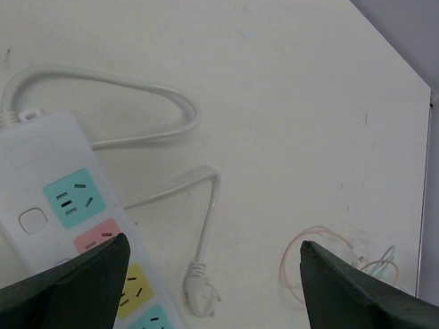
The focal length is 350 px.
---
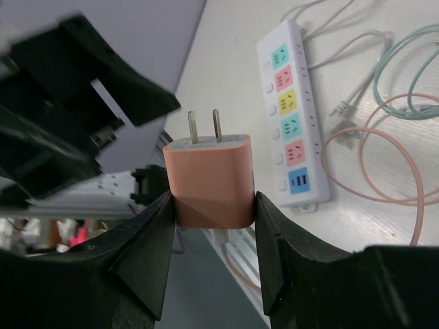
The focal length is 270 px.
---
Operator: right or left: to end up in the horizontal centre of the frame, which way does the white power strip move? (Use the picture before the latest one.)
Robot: Right
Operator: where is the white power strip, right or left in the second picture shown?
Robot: Right
